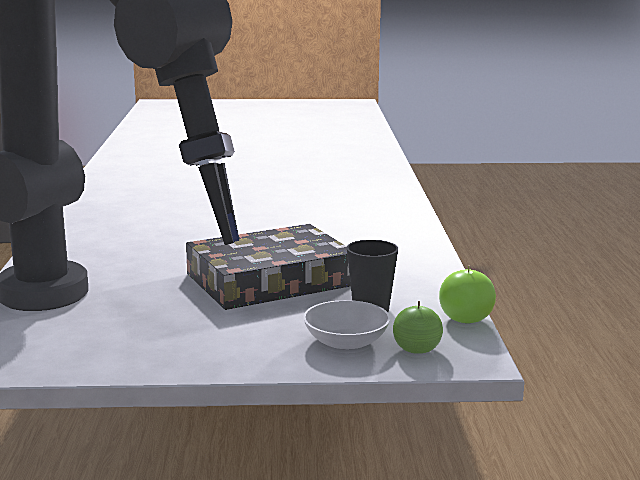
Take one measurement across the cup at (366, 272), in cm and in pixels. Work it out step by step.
Actual span ≈ 6.3 cm
Endpoints: (349, 270), (393, 277)
Apparent span = √((393 − 349)² + (277 − 270)²) = 45 px
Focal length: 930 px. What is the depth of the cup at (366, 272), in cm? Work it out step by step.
Distance = focal length × actual span ÷ apparent span = 930 × 6.3 ÷ 45 = 130.2 cm
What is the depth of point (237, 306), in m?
1.356
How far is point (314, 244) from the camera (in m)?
1.459
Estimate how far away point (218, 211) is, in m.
1.147
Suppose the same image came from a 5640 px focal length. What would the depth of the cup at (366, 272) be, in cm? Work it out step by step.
Distance = focal length × actual span ÷ apparent span = 5640 × 6.3 ÷ 45 = 789.6 cm
